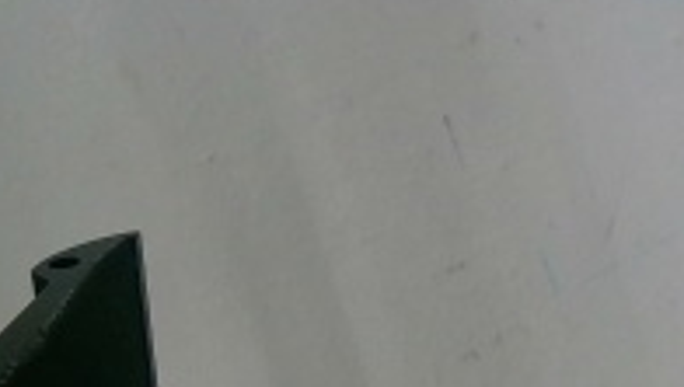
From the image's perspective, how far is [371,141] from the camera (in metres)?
0.224

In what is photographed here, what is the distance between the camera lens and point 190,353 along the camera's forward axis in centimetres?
21.3

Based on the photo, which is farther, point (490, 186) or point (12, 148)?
point (490, 186)

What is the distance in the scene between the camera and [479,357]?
0.228 meters

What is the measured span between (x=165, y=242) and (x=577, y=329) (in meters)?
0.129

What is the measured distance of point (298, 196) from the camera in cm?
22.0

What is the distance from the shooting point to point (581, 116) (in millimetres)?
237

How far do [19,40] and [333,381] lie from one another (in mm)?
129

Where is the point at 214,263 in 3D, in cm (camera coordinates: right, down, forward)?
(-3.6, 2.0, 21.5)

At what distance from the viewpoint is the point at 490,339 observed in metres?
0.229

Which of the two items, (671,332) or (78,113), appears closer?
(78,113)

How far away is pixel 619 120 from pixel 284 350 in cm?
12.7

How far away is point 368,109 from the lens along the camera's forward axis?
8.83 inches

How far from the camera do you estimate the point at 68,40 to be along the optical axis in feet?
0.688

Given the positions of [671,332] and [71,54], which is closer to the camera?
[71,54]

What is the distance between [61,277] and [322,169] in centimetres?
13.7

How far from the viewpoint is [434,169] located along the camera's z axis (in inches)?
8.96

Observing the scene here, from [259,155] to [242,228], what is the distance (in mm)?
22

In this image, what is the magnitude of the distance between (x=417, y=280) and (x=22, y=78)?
124mm

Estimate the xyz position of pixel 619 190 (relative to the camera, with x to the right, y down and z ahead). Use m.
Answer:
(0.088, -0.001, 0.239)

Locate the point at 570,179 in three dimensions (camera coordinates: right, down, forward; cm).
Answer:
(7.2, -0.4, 23.6)
